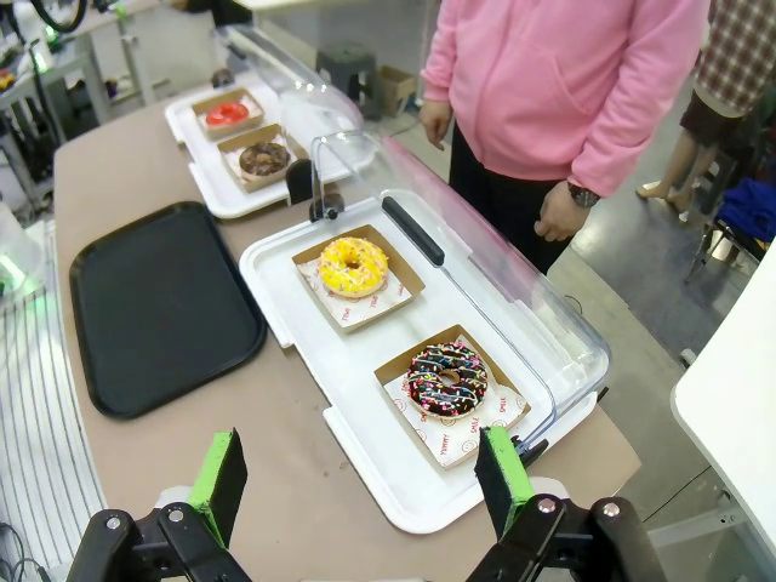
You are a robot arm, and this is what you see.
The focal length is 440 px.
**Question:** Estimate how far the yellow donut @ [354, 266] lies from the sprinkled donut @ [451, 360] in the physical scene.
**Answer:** ~19.6 centimeters

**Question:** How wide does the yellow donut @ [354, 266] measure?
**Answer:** ~9.0 centimeters

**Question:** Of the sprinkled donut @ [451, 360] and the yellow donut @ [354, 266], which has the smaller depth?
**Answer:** the sprinkled donut

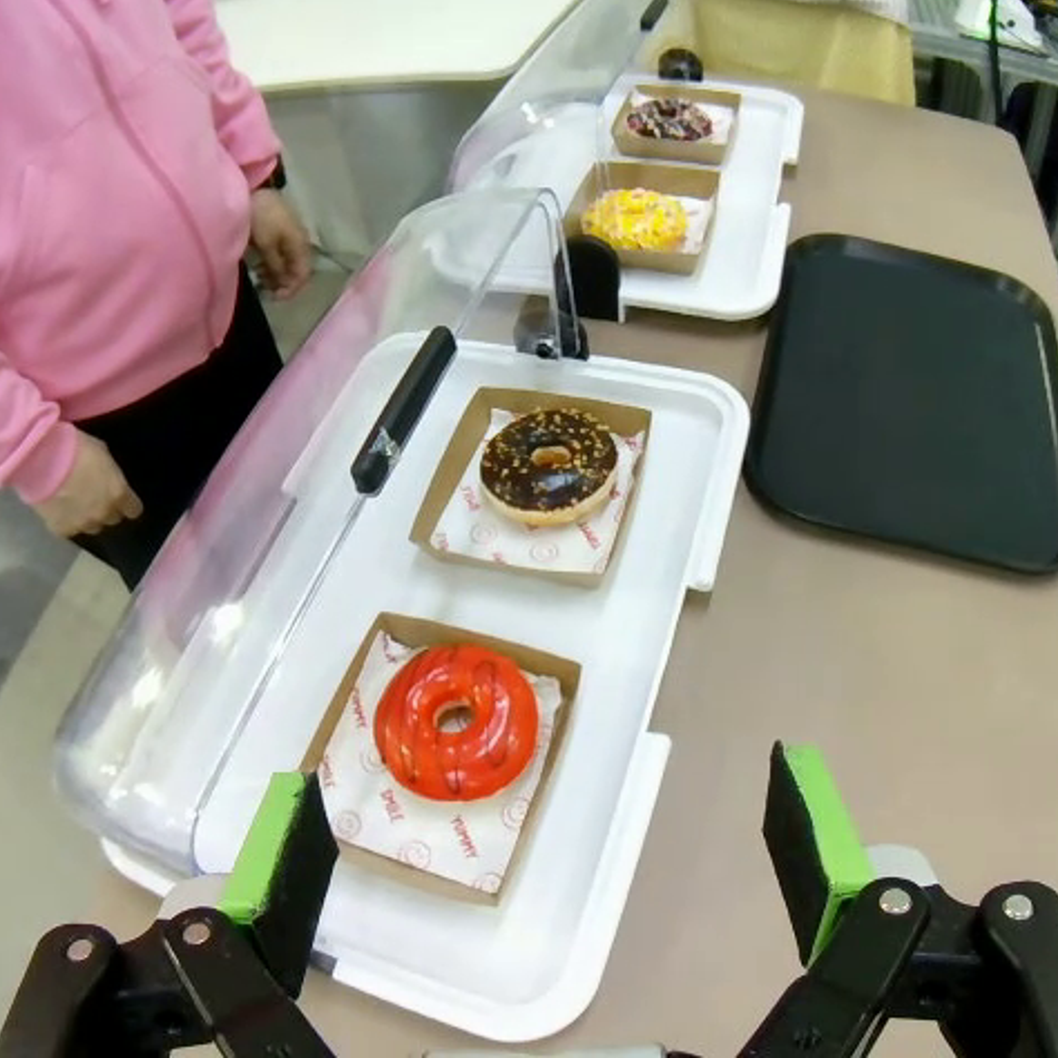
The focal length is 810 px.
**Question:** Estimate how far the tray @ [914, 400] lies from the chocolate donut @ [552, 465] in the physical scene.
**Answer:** ~29.8 centimeters

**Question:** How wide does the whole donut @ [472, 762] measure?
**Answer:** ~8.9 centimeters

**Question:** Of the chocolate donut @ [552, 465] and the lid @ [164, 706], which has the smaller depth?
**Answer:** the lid

